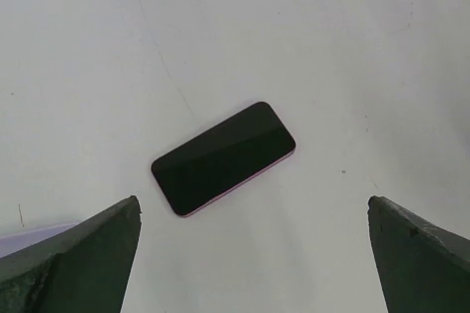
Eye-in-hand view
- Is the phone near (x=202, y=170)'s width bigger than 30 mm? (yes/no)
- yes
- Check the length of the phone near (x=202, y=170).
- 147 mm
